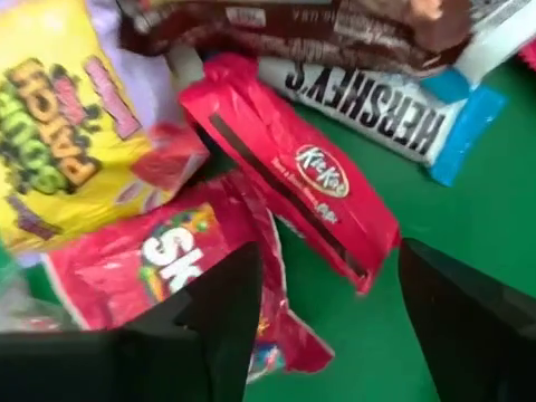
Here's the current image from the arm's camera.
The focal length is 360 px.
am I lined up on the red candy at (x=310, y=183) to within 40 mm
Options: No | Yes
Yes
